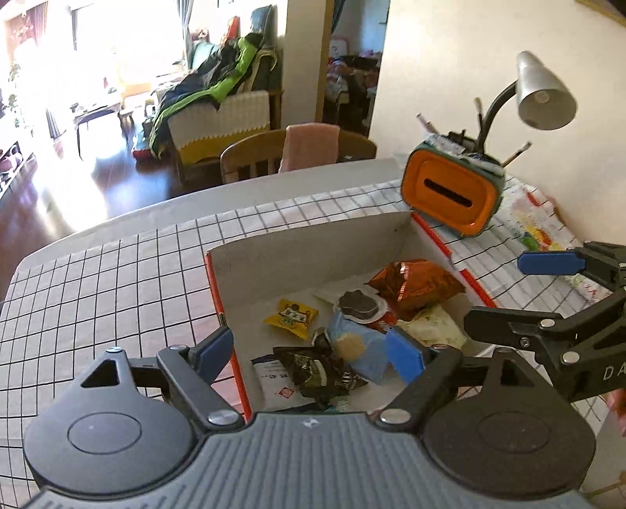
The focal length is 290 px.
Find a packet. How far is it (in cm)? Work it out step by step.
Location: (294, 317)
Opposite edges: (285, 329), (297, 302)
Apparent span = √((297 − 285)² + (329 − 302)²) = 30 px
Actual span ≈ 3.7 cm
Depth = focal length × actual span ÷ apparent span = 290 × 3.7 ÷ 30 = 35.8 cm
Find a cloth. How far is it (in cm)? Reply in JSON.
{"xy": [309, 145], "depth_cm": 77.5}
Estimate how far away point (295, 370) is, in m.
0.29
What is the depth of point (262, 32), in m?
1.62
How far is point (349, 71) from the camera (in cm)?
295.0
